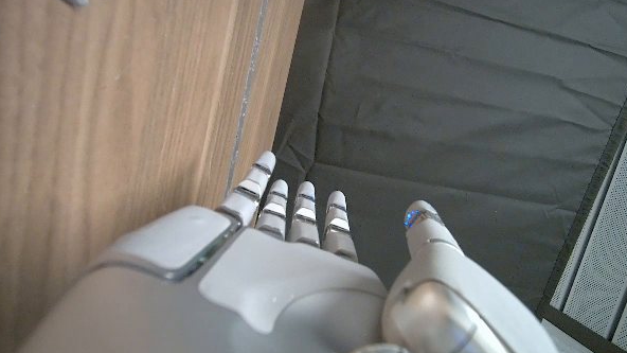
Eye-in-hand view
- I'd like to know the distance between the dark curtain at pixel 458,85 and the surface at 275,127. Roughly is fine. Don't use digits.
- Four hundred forty-eight millimetres
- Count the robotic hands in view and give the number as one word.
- One
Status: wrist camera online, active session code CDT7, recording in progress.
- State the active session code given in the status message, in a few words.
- The code is CDT7.
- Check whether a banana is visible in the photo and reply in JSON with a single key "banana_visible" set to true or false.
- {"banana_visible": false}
- I need to know: is the dark curtain at pixel 458,85 nearer the camera than the surface at 186,136 is? (yes/no)
- No
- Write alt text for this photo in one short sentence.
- A pale robotic hand reaches out beside a wood-grain surface and creased dark fabric.
